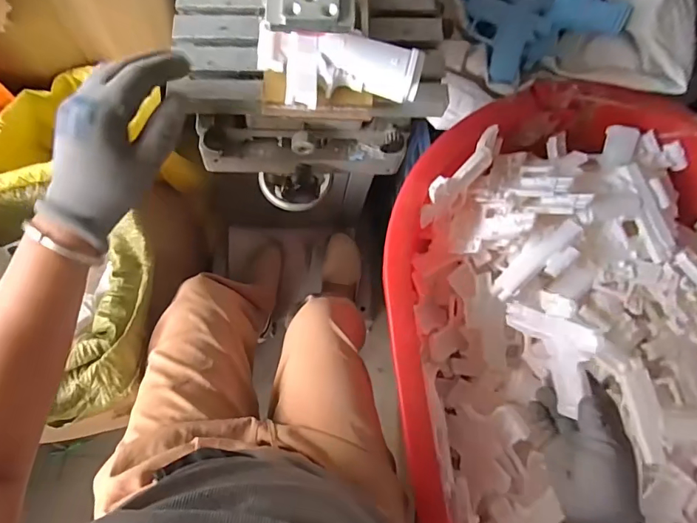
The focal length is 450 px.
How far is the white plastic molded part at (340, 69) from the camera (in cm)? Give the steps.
Edges: (257, 59), (420, 82)
Real size ≈ 13.0 cm
Size in the image = √((420 - 257)² + (82 - 59)²) = 165 px
Distance from the camera = focal length × real size / size in the image = 450 × 13.0 / 165 = 35.5 cm
